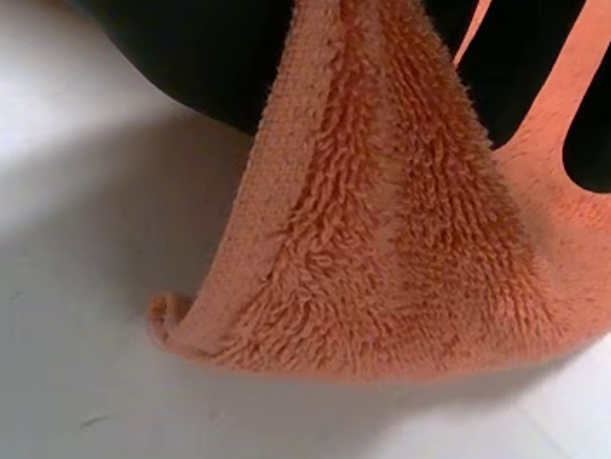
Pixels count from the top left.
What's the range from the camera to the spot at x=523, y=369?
15.8cm
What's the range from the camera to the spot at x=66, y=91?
15.2cm
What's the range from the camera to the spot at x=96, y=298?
12.6cm
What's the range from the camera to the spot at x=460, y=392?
14.7cm
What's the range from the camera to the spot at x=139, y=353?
12.3cm
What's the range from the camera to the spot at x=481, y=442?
14.1cm
